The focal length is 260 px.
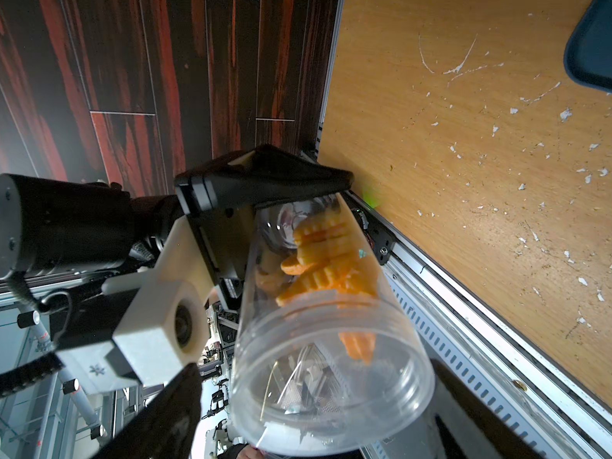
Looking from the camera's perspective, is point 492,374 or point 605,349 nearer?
point 605,349

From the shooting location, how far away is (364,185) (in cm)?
55.8

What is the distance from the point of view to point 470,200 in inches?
14.65

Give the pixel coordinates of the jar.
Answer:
(331,359)

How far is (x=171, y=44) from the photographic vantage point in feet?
1.679

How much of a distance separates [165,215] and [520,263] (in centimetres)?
40.2

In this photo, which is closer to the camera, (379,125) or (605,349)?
(605,349)

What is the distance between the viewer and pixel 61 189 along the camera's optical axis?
0.522ft

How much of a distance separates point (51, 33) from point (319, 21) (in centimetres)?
51.4

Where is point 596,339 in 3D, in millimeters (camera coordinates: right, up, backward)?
(310, -110, -277)

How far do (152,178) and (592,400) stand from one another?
0.817 meters

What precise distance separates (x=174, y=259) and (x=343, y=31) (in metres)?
0.600

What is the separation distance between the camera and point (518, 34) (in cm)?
29.8

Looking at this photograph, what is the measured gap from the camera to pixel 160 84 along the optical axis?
0.537 meters

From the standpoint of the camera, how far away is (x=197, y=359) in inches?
4.54

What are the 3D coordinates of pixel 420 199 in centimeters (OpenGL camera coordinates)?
(19.5, 4.7, -44.2)

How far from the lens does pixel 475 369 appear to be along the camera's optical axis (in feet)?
1.283

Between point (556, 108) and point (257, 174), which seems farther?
point (556, 108)
